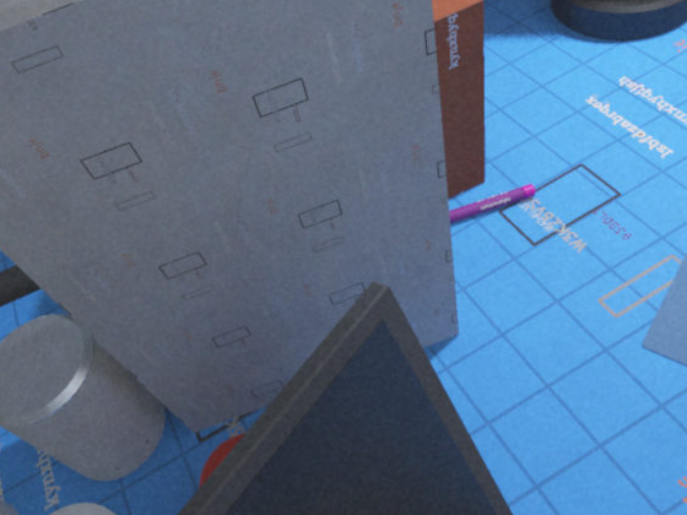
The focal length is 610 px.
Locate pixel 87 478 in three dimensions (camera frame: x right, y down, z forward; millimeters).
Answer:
(-181, 156, 423)

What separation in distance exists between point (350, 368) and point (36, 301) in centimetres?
42.3

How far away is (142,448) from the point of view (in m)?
0.409

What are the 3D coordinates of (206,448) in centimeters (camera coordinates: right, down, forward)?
(-9.5, 13.3, 42.0)

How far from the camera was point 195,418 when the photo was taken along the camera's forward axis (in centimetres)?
41.3

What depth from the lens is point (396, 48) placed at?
0.799 feet

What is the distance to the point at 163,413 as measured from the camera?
1.425 ft

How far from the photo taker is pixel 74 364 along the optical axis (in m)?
0.347

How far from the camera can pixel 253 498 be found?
0.639ft

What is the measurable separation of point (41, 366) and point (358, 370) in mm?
229

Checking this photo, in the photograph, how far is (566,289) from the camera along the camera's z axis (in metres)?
0.441

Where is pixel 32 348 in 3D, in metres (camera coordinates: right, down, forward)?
(-0.187, 0.055, 0.360)

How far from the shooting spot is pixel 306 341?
382 mm

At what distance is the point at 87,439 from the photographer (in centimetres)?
36.6
